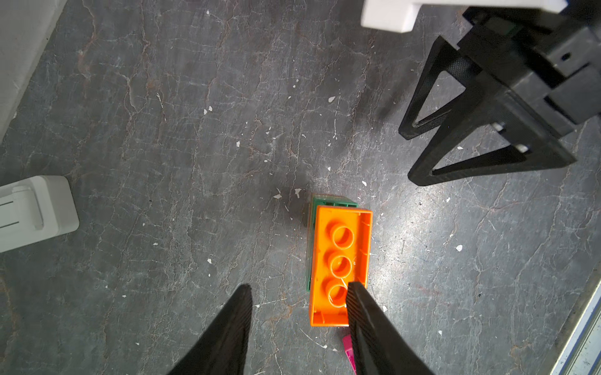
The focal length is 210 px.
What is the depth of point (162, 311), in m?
0.258
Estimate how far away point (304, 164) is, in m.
0.253
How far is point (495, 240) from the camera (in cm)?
25.0
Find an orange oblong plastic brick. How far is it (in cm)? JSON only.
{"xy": [343, 225], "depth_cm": 12.2}
